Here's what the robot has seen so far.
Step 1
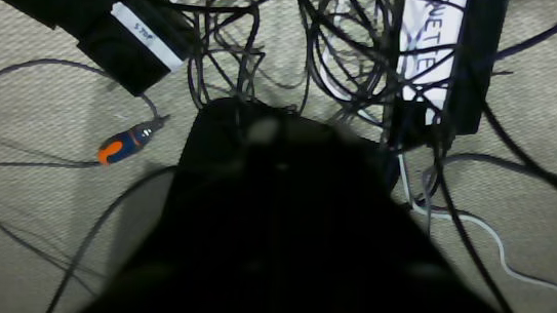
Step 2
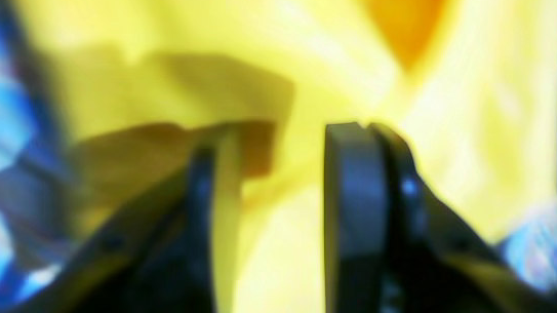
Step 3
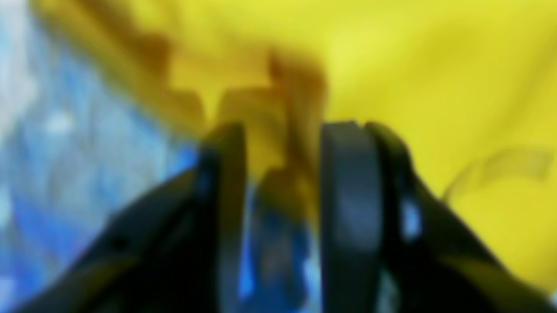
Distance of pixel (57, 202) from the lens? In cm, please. 18.1
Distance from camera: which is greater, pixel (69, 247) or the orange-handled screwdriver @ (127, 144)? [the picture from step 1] pixel (69, 247)
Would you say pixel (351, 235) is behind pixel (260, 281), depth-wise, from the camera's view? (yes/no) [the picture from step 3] no
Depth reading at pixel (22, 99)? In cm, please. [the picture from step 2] 14.5
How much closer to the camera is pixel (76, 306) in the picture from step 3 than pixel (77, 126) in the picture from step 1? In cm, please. 66.6
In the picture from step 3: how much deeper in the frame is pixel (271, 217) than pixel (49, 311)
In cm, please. 11.1
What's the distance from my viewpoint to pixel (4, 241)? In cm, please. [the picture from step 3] 17.8
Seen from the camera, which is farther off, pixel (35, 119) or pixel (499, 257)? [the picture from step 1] pixel (499, 257)
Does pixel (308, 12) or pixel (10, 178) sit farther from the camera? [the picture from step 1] pixel (10, 178)
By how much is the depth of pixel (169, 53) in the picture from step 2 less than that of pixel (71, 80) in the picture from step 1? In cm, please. 54.3
